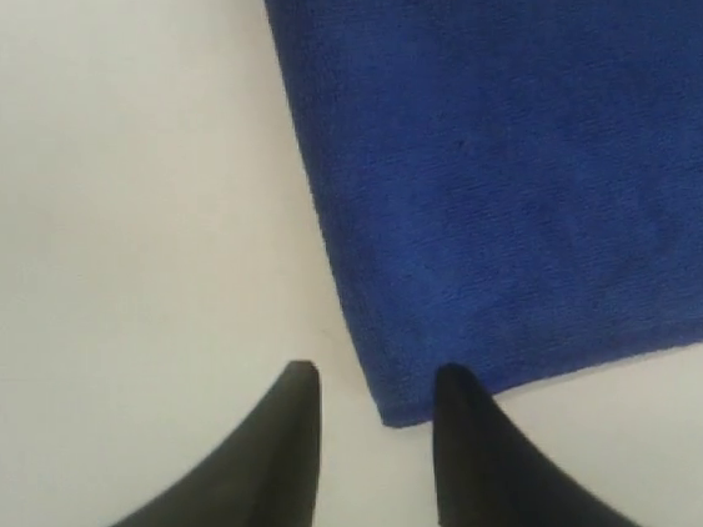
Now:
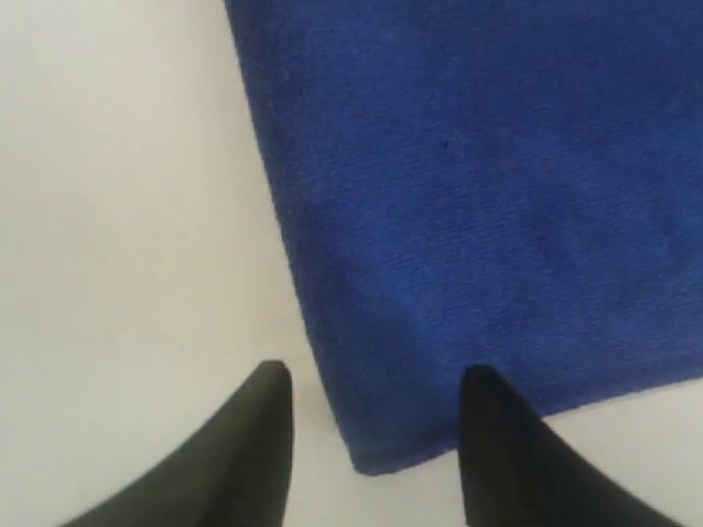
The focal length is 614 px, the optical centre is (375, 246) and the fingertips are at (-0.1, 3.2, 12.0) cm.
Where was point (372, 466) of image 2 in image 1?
[398, 420]
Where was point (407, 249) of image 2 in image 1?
[428, 233]
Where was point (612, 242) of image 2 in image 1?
[606, 226]
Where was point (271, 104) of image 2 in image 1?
[310, 111]
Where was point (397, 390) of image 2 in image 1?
[420, 354]
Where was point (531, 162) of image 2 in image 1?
[534, 157]
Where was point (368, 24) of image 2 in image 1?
[393, 40]
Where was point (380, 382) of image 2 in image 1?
[405, 347]
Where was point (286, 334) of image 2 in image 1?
[324, 307]
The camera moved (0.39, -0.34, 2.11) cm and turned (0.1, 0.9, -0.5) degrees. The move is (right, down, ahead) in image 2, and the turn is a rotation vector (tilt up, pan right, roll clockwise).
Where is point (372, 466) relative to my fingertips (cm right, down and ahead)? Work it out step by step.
In image 1: (398, 420)
Lens distortion: small
Corrected for the turn = (398, 420) rotated by (-0.1, -0.9, 0.5) degrees = (387, 421)
Shift in y = 421 - 466 = -45 px
Pixels from centre = 421 - 246 = 175 px
Depth = (focal length · move down - pixels from centre · move ahead) / shift = (614 · (-0.34) - 175 · 2.11) / (-45) = (-208.76 - 369.25) / (-45) = -578.01 / (-45) = 12.8 cm
Right of the camera = (x - centre x) · depth / focal length = (372 - 375) · 12.8 / 614 = -0.1 cm
Down from the camera = (y - centre y) · depth / focal length = (466 - 246) · 12.8 / 614 = 4.6 cm
Offset = (right, down, depth) - fingertips = (-0.1, 4.6, 12.8) - (-0.1, 3.2, 12.0) = (0.0, 1.4, 0.8) cm
If I closed now, would that point be between the fingertips? maybe
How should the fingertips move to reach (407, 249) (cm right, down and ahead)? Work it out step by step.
In image 1: (428, 233)
Lens distortion: small
Corrected for the turn = (428, 233) rotated by (-0.1, -0.9, 0.5) degrees = (418, 235)
Shift in y = 235 - 249 = -14 px
Pixels from centre = 235 - 246 = -11 px
Depth = (focal length · move down - pixels from centre · move ahead) / shift = (614 · (-0.34) - (-11) · 2.11) / (-14) = (-208.76 - (-23.21)) / (-14) = -185.55 / (-14) = 13.3 cm
Right of the camera = (x - centre x) · depth / focal length = (407 - 375) · 13.3 / 614 = 0.7 cm
Down from the camera = (y - centre y) · depth / focal length = (249 - 246) · 13.3 / 614 = 0.1 cm
Offset = (right, down, depth) - fingertips = (0.7, 0.1, 13.3) - (-0.1, 3.2, 12.0) = (0.8, -3.1, 1.3) cm
If I closed now, would that point be between the fingertips? no
